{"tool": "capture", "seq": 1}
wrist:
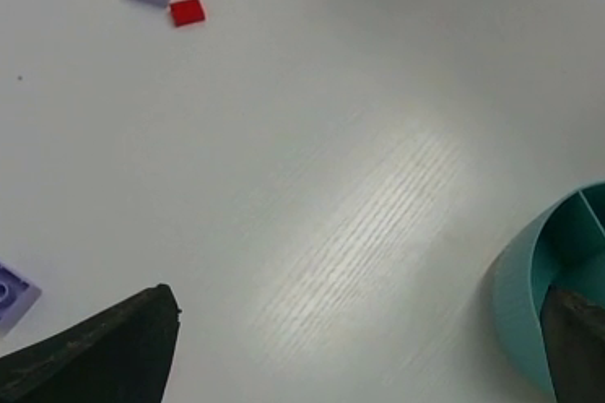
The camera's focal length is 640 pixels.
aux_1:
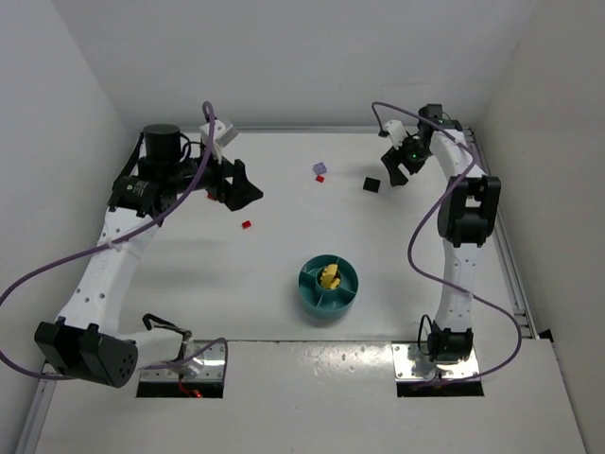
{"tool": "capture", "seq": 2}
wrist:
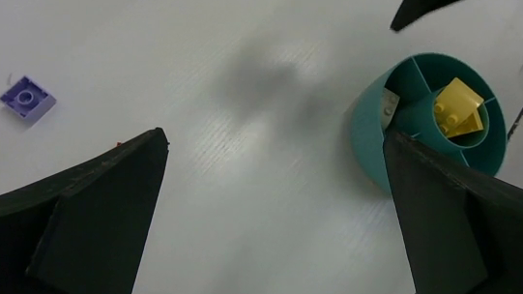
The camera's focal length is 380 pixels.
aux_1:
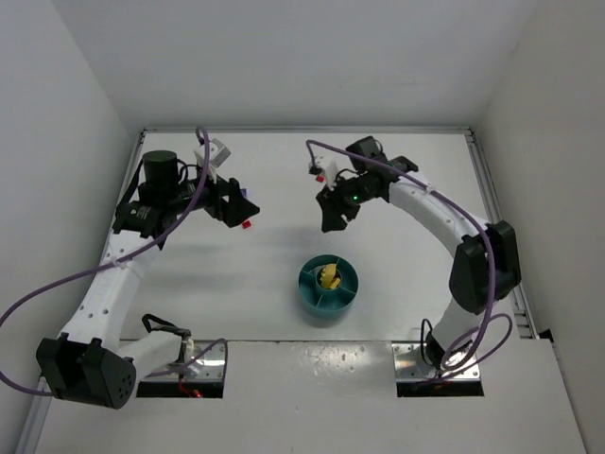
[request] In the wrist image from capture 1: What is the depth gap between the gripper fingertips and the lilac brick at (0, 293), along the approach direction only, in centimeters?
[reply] Something like 14.8cm.
